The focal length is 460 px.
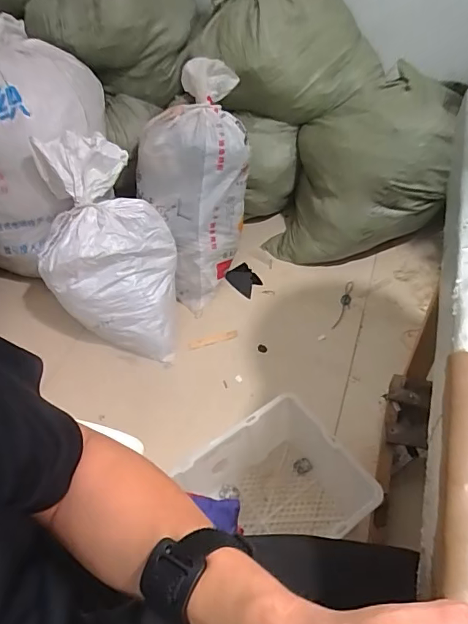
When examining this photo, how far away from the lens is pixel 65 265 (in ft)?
3.930

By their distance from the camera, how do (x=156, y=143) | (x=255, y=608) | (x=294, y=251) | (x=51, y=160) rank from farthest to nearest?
(x=294, y=251) → (x=156, y=143) → (x=51, y=160) → (x=255, y=608)

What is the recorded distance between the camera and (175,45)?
1.420 meters

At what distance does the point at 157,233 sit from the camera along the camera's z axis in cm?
128.7

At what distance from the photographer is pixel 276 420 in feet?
3.666

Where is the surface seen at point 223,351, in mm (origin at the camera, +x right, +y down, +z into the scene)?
(-31, 115, 1334)

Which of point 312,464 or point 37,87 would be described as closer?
point 312,464

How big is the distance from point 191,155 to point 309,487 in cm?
89.4

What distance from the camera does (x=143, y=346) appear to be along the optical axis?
51.61 inches

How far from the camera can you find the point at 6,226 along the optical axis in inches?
54.73

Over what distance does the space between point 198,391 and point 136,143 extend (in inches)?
31.72

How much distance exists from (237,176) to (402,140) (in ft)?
1.486

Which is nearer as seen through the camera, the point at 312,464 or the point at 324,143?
the point at 312,464

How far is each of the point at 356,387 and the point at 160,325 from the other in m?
0.565

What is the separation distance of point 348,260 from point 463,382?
3.788ft

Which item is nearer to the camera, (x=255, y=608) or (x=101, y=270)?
(x=255, y=608)

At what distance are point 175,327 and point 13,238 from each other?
57.4 cm

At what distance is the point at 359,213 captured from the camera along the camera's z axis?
4.443ft

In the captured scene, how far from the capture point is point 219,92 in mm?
1318

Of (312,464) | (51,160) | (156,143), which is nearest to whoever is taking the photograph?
(312,464)

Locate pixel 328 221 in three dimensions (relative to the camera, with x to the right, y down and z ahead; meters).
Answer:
(0.289, -0.277, 1.407)

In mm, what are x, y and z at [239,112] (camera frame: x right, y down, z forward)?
(19, -647, 1488)

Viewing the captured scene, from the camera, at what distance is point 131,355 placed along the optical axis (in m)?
1.340
